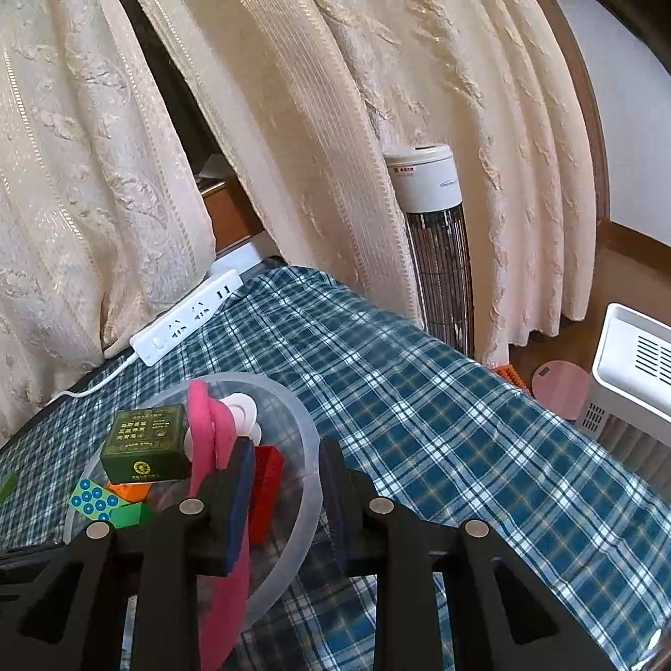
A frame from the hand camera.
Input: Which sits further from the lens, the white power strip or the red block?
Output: The white power strip
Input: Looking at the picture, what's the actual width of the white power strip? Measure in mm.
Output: 45 millimeters
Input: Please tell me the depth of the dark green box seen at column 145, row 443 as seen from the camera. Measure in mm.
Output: 217 millimeters
